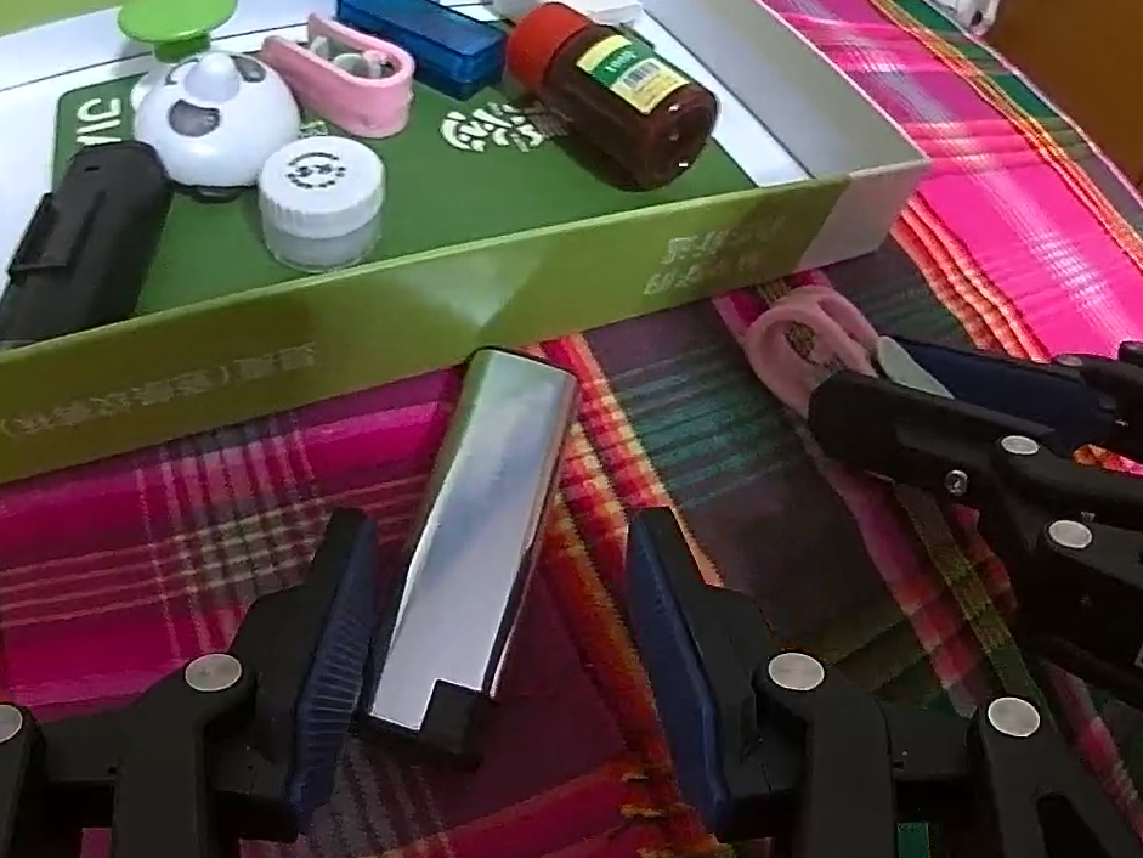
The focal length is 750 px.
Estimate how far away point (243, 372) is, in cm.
12.3
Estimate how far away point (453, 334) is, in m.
0.141
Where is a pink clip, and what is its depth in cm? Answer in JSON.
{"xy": [349, 78], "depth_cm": 17.9}
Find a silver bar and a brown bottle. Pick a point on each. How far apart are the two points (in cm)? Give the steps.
Silver bar: pixel (476, 532), depth ≈ 12.2 cm
Brown bottle: pixel (624, 105), depth ≈ 17.4 cm
Difference in the image plane ≈ 9.5 cm
Depth difference = 17.4 - 12.2 = 5.2 cm
Total distance = sqrt(difference in the image plane^2 + depth difference^2) = sqrt(9.5^2 + 5.2^2) = 10.8 cm
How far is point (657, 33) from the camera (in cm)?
25.2
